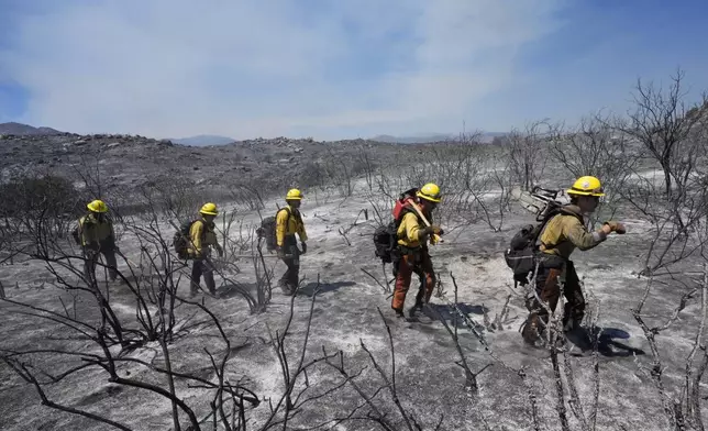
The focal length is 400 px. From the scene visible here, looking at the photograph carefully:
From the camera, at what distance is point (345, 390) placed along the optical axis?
3516 mm

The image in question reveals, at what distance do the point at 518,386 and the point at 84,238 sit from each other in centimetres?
687

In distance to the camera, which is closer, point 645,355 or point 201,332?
point 645,355

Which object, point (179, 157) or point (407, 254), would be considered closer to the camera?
point (407, 254)

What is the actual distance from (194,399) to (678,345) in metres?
4.70

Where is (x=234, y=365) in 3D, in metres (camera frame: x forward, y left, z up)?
(4.04, 1.21, -1.52)

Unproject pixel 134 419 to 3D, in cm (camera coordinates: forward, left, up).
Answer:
(325, 179, -166)

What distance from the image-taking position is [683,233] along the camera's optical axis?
7.13 meters

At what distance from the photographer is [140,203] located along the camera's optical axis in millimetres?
15727

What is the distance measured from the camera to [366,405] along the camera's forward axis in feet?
10.8

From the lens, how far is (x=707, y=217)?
6.54m

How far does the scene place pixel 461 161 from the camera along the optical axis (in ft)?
40.6

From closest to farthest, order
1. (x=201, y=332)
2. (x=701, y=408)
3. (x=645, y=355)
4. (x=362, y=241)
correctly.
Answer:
(x=701, y=408), (x=645, y=355), (x=201, y=332), (x=362, y=241)

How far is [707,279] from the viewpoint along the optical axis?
1760 mm

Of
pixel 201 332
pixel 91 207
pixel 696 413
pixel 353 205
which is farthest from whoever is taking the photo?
pixel 353 205

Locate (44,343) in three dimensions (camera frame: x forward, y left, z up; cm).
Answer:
(483, 375, -155)

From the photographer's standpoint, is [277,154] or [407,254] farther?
[277,154]

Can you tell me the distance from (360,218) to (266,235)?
479 centimetres

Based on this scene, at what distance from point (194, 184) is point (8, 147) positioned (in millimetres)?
18052

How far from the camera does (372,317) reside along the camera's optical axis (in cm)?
510

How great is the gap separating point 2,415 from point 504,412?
4.19m

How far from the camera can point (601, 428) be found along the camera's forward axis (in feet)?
9.78

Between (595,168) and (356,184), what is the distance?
11516 millimetres
